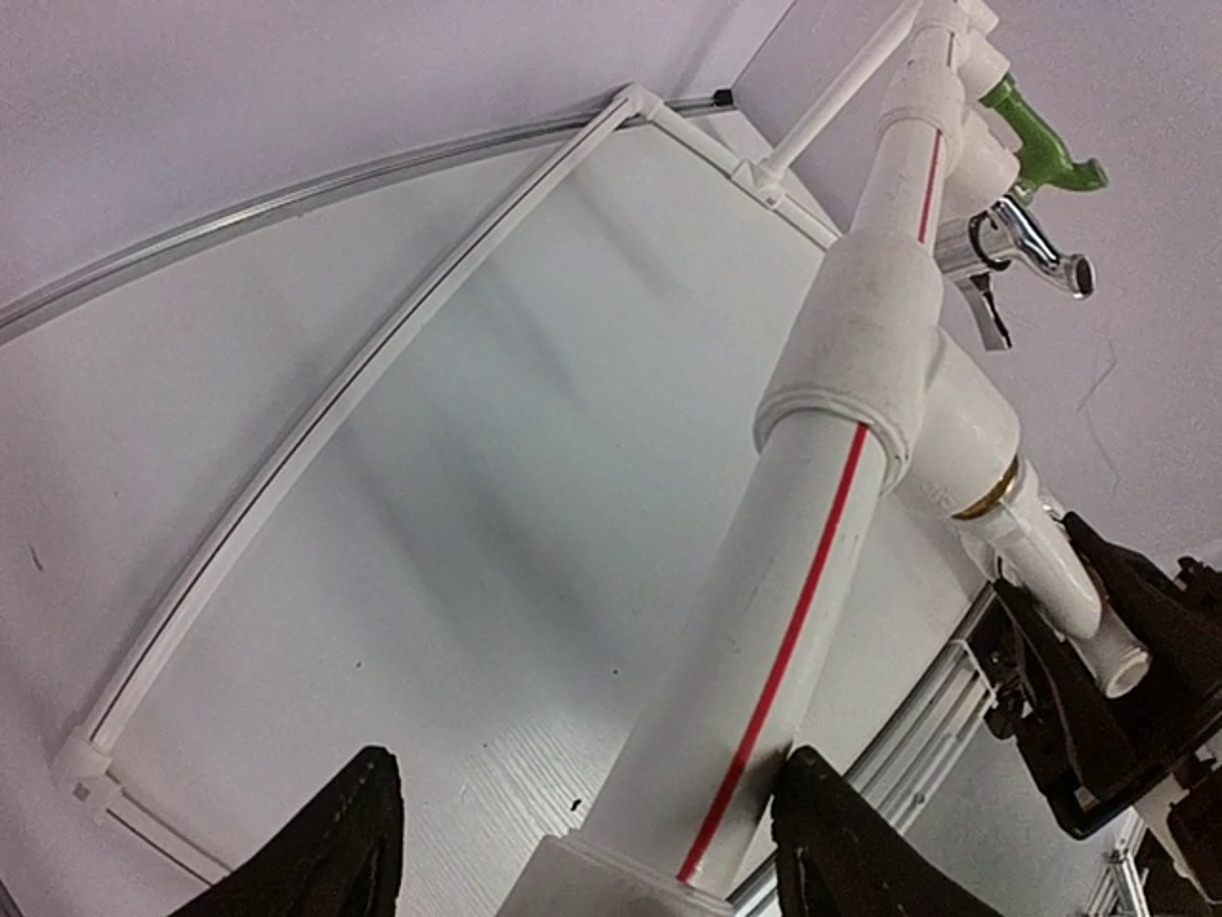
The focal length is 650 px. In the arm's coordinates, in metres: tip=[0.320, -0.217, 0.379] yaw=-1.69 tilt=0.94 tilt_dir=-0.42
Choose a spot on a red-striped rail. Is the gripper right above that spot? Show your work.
Red-striped rail: at (802, 612)
Spot straight below the gripper: (596, 776)
Offset right in the image ≈ 0.029 m
Offset up in the image ≈ 0.025 m
Image right, in the arm's axes = (cos(yaw), sin(yaw)) = (cos(-1.69), sin(-1.69)) = (-0.119, -0.993)
Image up, in the arm's axes = (-sin(yaw), cos(yaw)) = (0.993, -0.119)
Move = offset right * image right + offset up * image up = 0.029 * (-0.119, -0.993) + 0.025 * (0.993, -0.119) = (0.021, -0.032) m
New position = tip + move = (0.320, -0.217) + (0.021, -0.032) = (0.341, -0.249) m
Distance to move = sqrt(0.021^2 + (-0.032)^2) = 0.038 m
Lined up (within 0.02 m)? 0.038 >= 0.02, so no
